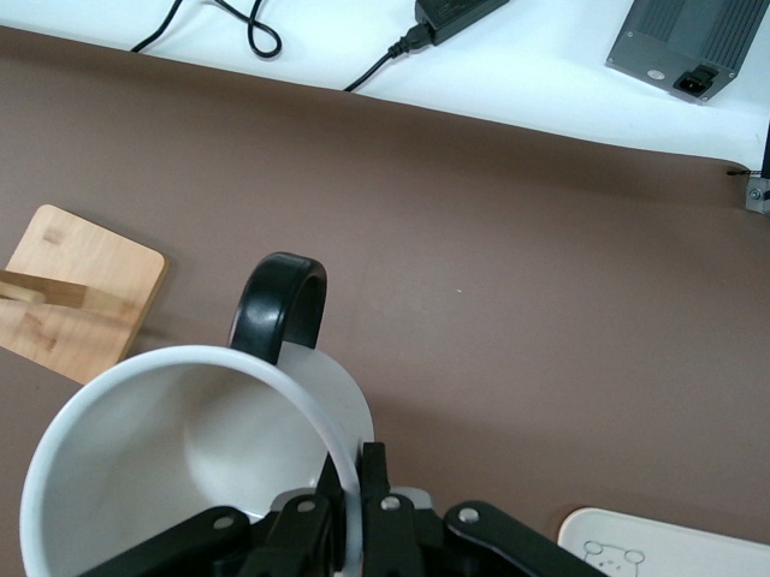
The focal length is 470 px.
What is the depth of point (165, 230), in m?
0.515
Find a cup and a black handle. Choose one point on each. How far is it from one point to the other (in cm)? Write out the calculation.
Cup: pixel (181, 432), depth ≈ 17.7 cm
Black handle: pixel (284, 293), depth ≈ 14.3 cm
Offset in the image plane ≈ 7.1 cm
Depth offset = 17.7 - 14.3 = 3.4 cm
Total distance = √(offset in the image plane² + depth offset²) = √(7.1² + 3.4²) = 7.9 cm
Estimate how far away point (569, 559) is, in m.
0.094
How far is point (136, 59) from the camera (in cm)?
54.2
